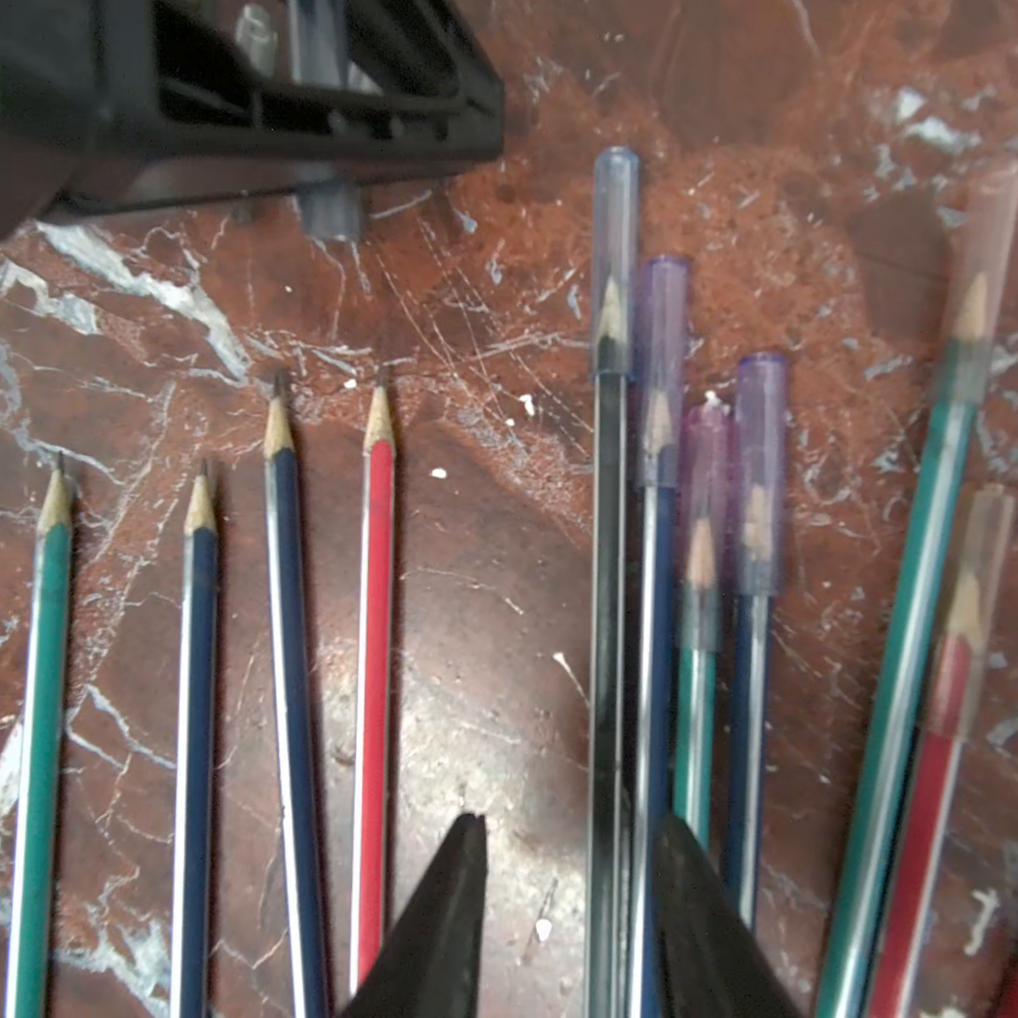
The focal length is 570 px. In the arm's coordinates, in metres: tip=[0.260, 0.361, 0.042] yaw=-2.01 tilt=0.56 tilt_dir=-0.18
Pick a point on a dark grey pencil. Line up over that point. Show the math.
Dark grey pencil: pixel (606, 616)
Going straight down, the gripper lands at: (589, 780)
Error right in the image ≈ 0.004 m
Error up in the image ≈ 0.032 m
Image right, in the arm's axes = (cos(yaw), sin(yaw)) = (cos(-2.01), sin(-2.01)) = (-0.425, -0.905)
Image up, in the arm's axes = (-sin(yaw), cos(yaw)) = (0.905, -0.425)
Move = error right * image right + error up * image up = 0.004 * (-0.425, -0.905) + 0.032 * (0.905, -0.425) = (0.027, -0.017) m
Target = tip + move = (0.260, 0.361) + (0.027, -0.017) = (0.287, 0.344) m
Distance to move = sqrt(0.027^2 + (-0.017)^2) = 0.032 m
Lined up already (within 0.02 m)? 0.032 >= 0.02, so no
